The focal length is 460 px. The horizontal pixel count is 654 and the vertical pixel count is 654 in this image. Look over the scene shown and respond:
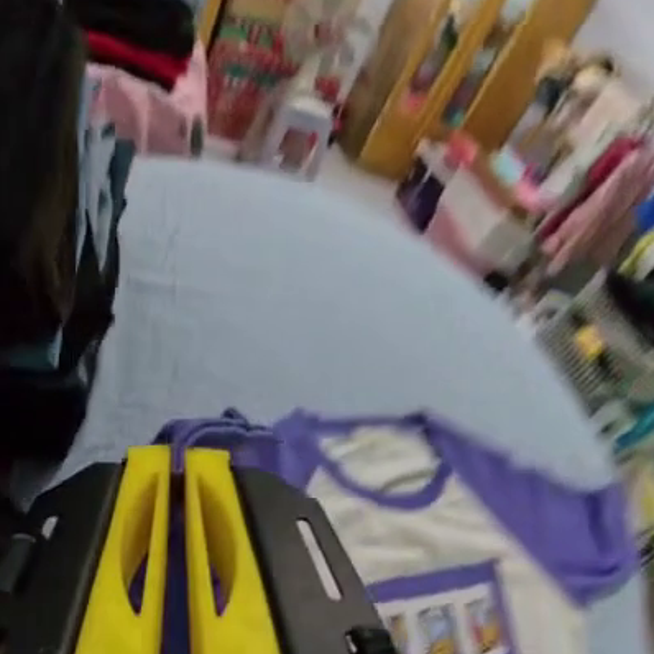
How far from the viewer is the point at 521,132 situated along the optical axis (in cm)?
316.0

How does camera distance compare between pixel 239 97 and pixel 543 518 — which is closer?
pixel 543 518

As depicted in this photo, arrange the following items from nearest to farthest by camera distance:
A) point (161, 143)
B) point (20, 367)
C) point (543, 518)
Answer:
point (20, 367), point (543, 518), point (161, 143)

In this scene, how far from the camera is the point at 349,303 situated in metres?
0.730

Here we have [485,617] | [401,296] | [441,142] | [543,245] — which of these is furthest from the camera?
[441,142]

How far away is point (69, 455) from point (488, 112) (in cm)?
364.5

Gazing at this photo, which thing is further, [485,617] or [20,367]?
[485,617]

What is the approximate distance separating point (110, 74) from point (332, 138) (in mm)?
2512

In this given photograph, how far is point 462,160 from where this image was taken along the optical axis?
114.82 inches

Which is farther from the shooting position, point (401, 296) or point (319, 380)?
point (401, 296)

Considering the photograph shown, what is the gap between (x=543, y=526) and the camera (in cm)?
63.9

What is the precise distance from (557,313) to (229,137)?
6.552 ft

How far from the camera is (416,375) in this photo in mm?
695

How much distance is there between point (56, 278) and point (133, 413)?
20.1cm

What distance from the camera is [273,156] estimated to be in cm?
253.1

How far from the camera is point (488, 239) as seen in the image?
8.328 ft

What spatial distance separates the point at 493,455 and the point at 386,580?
298 mm

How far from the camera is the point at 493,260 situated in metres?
2.652

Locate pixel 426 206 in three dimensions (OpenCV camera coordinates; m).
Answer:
(0.652, -0.775, 3.049)

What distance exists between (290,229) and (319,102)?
79.76 inches

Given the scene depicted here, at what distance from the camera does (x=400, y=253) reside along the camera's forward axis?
3.034 feet

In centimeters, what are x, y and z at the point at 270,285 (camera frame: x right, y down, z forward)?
(-7.8, -6.0, 67.0)

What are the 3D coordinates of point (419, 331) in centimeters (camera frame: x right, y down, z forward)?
(15.1, 0.3, 77.8)
